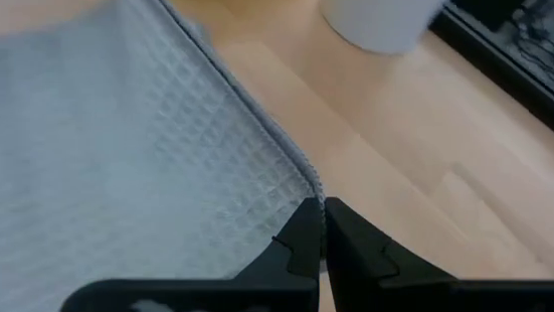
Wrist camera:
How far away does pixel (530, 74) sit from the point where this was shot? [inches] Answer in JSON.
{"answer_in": 11.1}
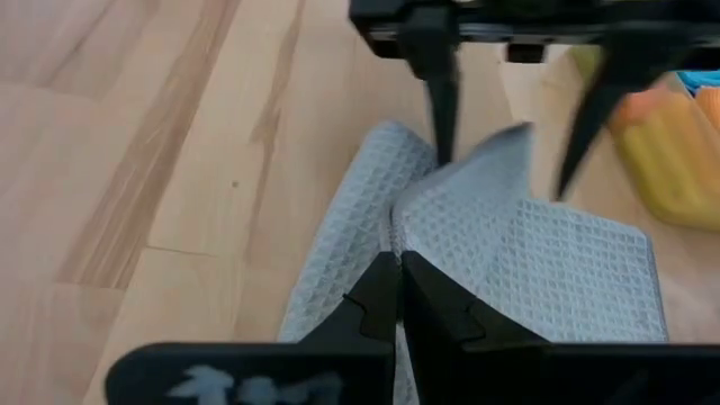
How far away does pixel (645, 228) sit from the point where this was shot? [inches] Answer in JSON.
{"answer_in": 11.4}
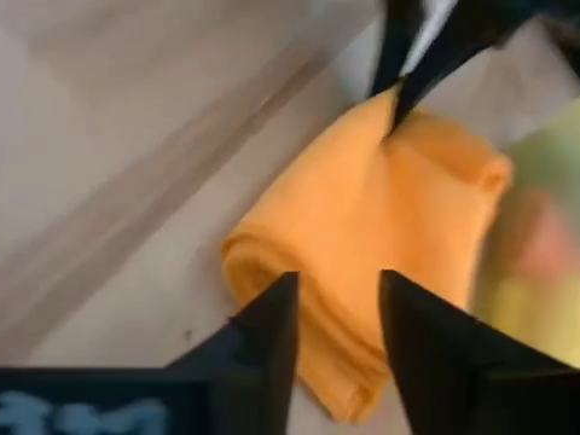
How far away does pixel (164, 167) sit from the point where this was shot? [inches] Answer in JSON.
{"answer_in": 5.8}
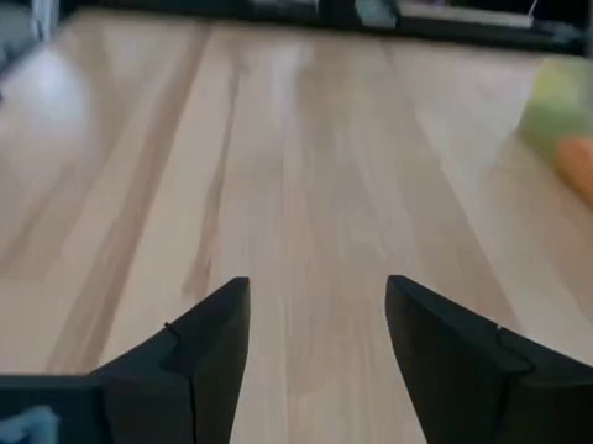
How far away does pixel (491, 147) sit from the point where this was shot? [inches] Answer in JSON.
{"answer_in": 15.3}
